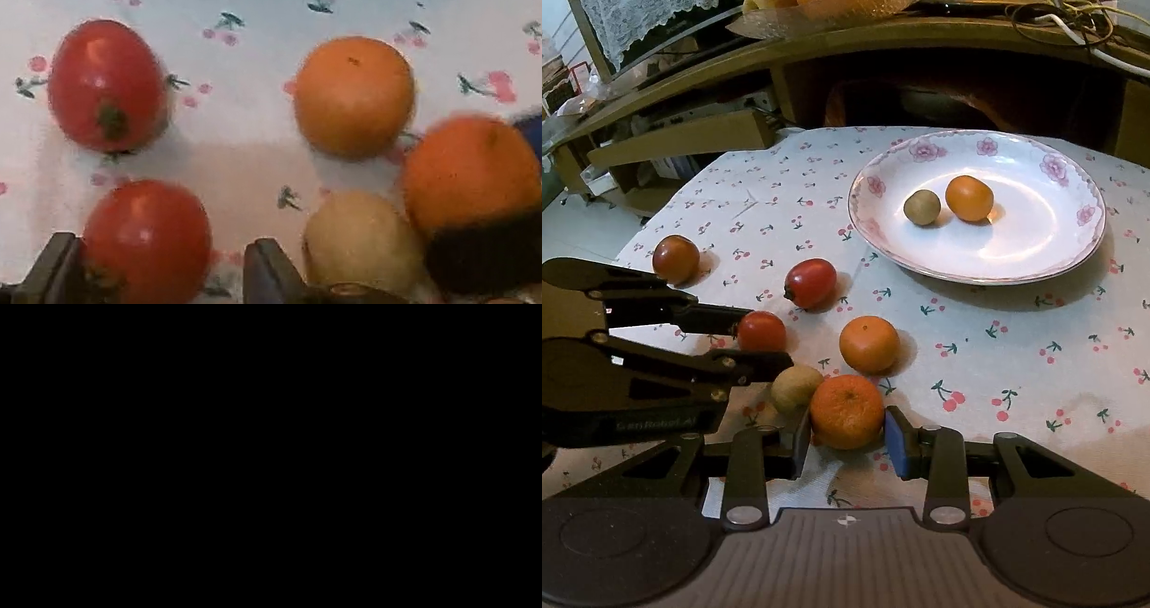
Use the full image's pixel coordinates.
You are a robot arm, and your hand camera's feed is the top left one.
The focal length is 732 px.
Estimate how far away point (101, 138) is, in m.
0.16
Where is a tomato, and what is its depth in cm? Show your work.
Location: (107, 83)
Opposite edges: (108, 19), (108, 154)
Size in pixels = 154 - 19 = 135 px
Actual size ≈ 2.9 cm
Depth = focal length · actual size / size in pixels = 732 · 2.9 / 135 = 15.7 cm
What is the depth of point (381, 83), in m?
0.15
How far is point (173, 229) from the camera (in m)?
0.13
